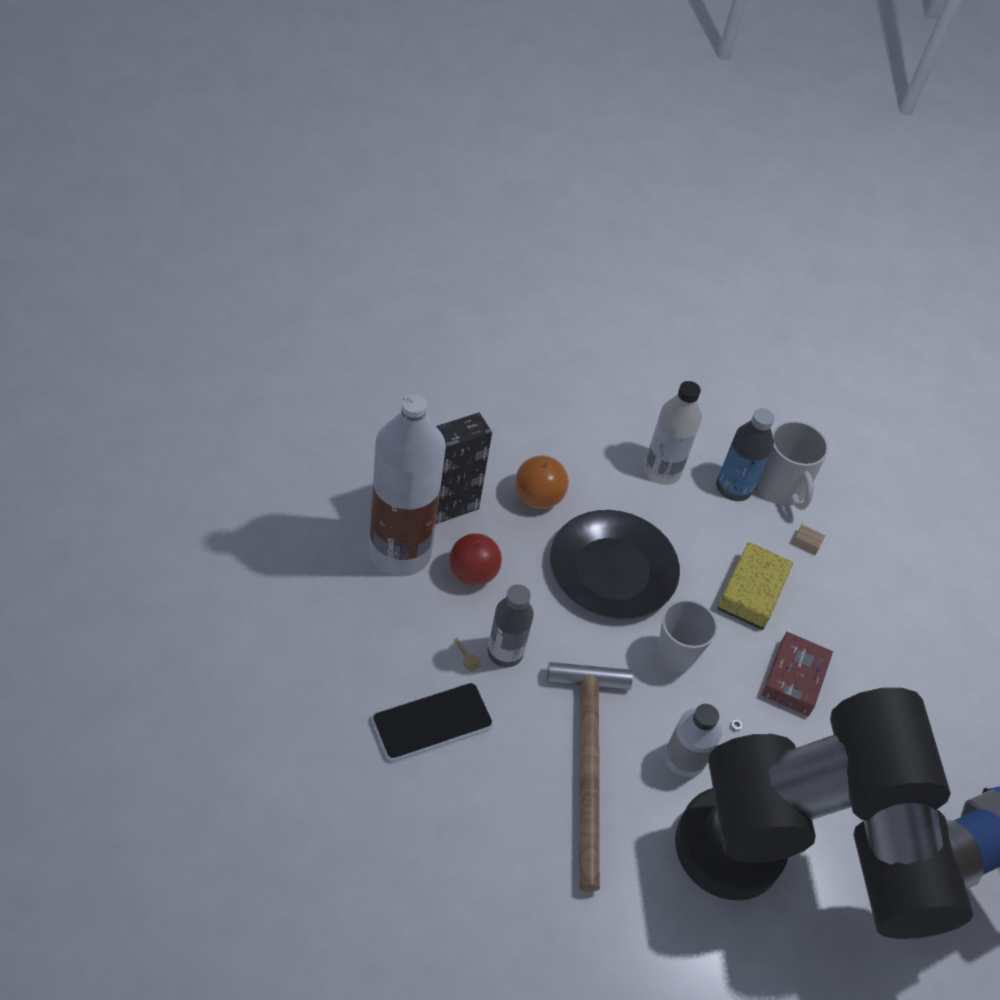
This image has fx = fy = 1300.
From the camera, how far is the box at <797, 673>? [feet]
It's about 5.7 ft away.
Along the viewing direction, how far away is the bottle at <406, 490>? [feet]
Somewhere near 5.4 ft.
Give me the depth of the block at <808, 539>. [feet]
The block at <808, 539> sits about 6.2 ft away.
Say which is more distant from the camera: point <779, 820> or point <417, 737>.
Point <417, 737> sits farther back.
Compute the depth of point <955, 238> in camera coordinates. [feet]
7.8 ft from the camera.
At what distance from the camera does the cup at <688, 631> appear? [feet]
Roughly 5.8 ft from the viewpoint.
